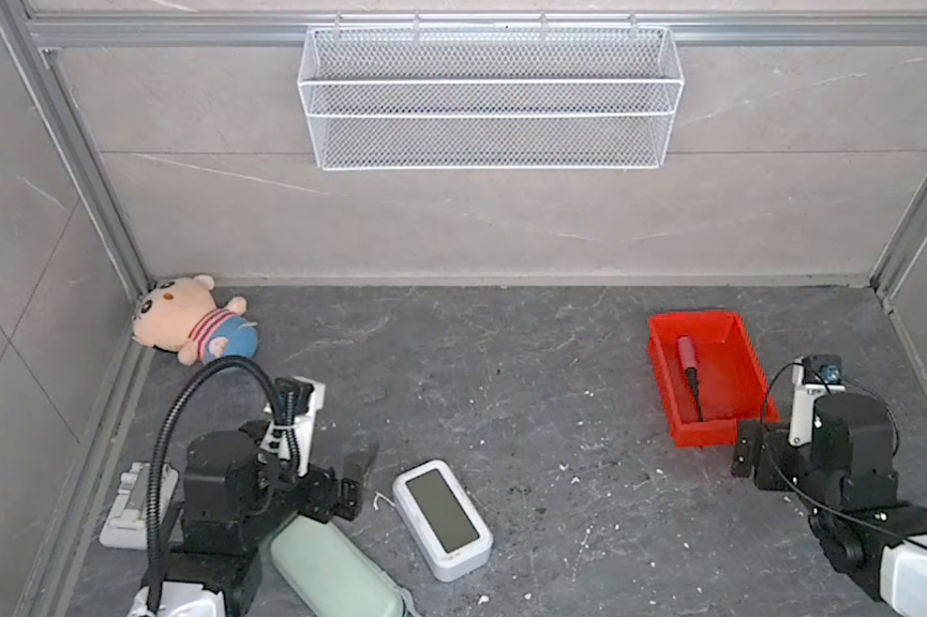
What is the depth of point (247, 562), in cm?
65.9
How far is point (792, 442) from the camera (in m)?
0.80
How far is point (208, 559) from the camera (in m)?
0.65
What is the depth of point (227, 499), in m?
0.65
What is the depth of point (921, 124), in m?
1.06
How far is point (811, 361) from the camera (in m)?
0.78
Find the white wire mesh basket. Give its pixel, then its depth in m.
(365, 110), 0.902 m
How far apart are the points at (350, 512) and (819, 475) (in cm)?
45.6
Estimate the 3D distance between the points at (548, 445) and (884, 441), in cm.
46.4
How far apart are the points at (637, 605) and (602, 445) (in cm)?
22.0
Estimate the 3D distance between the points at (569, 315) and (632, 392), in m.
0.17
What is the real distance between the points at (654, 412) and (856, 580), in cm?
45.1
